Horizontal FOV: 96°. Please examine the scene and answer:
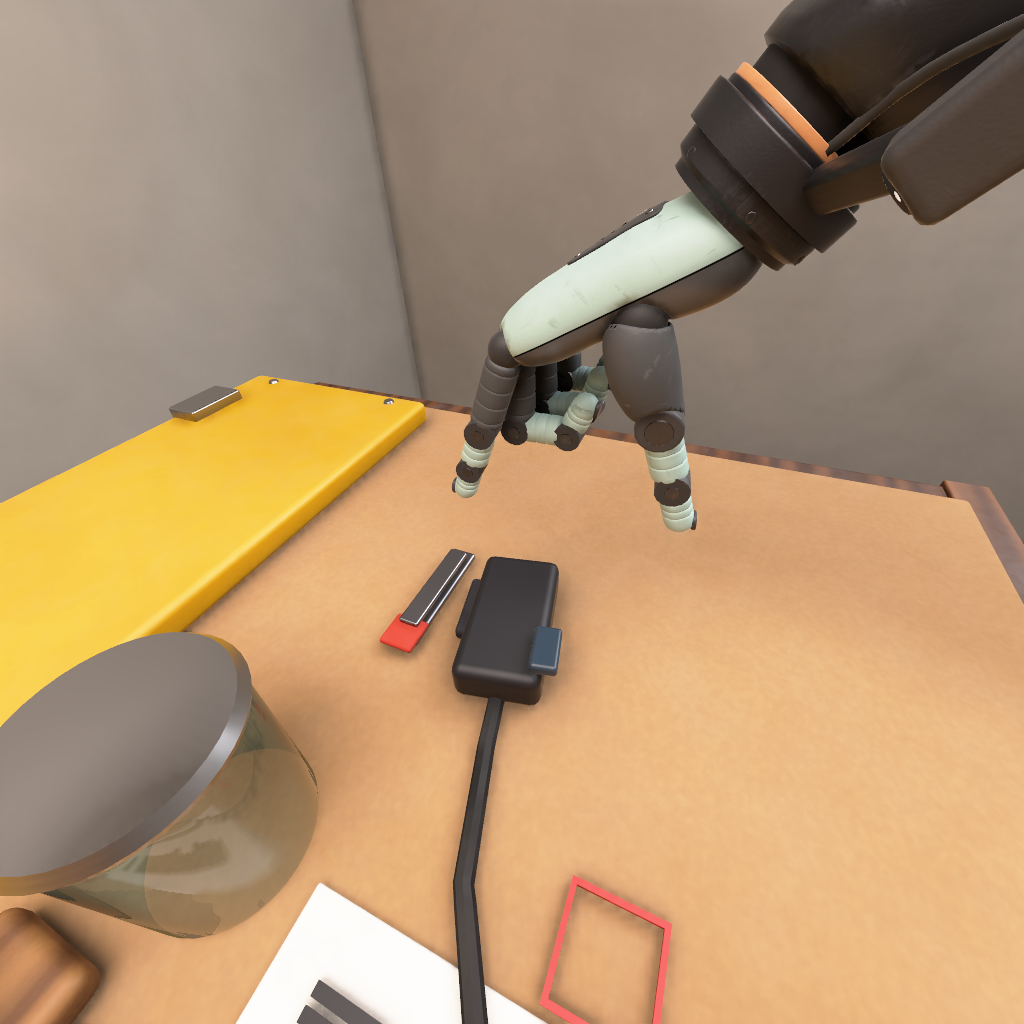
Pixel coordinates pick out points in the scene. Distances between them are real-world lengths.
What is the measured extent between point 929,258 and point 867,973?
4.437 ft

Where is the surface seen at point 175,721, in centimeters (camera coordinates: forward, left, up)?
(19.6, 14.4, -9.0)

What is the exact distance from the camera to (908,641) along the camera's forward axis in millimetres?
360

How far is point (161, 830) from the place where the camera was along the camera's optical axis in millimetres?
170

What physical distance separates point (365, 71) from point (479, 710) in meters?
1.648

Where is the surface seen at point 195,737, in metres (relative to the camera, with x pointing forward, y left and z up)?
(0.190, 0.132, -0.094)

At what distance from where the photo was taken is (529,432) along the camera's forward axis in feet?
0.794

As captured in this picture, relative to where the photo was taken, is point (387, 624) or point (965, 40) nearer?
point (965, 40)

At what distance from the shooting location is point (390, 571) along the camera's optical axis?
43.9cm

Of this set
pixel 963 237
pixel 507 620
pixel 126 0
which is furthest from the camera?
pixel 963 237

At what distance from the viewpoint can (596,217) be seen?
4.008ft

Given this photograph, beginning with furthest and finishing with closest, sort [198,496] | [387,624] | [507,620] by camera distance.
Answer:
[198,496], [387,624], [507,620]

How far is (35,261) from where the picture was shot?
2.405 ft

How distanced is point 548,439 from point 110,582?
0.413 meters

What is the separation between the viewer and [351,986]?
0.726ft

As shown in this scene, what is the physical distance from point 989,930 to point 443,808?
0.948 ft

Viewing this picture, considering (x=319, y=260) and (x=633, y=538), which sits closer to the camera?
(x=633, y=538)

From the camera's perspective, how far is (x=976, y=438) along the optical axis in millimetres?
1182

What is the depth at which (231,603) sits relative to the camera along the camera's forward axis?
1.362ft

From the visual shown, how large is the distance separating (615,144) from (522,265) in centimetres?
37.3

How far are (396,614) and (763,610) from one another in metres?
0.314

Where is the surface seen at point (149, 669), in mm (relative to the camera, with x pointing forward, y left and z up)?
(216, 171, -74)

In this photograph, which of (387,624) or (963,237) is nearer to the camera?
(387,624)
